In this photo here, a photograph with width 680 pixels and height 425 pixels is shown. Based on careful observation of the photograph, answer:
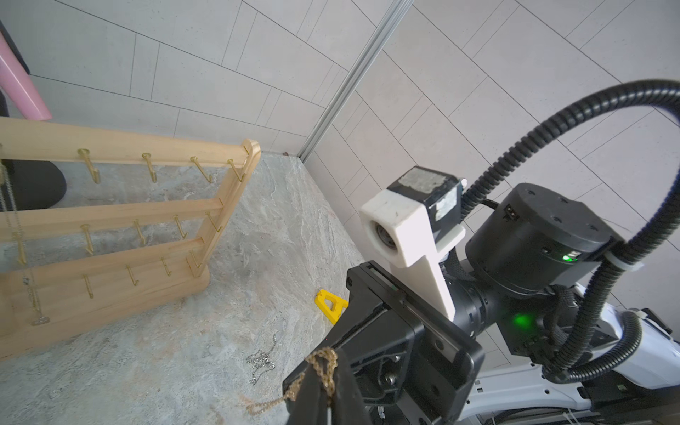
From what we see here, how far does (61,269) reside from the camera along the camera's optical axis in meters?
0.26

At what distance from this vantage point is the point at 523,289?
18.2cm

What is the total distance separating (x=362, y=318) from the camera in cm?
15.8

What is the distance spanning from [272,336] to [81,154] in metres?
0.38

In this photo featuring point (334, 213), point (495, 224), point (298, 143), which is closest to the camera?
point (495, 224)

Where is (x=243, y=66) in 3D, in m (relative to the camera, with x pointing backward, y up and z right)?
(-0.568, 0.350, -0.209)

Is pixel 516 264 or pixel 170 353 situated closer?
pixel 516 264

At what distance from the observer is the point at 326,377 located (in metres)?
0.07

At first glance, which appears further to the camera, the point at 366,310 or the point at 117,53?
the point at 117,53

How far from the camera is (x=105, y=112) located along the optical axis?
48.2 cm

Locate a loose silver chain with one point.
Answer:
(261,362)

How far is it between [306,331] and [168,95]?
570mm

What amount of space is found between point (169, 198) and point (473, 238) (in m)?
0.54

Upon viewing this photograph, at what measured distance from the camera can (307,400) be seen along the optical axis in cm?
6.7

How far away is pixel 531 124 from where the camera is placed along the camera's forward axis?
0.55 m

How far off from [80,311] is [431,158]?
777 mm

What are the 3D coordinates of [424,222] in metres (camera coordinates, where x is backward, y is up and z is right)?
(-0.123, 0.000, 0.049)

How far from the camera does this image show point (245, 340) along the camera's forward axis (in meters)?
0.42
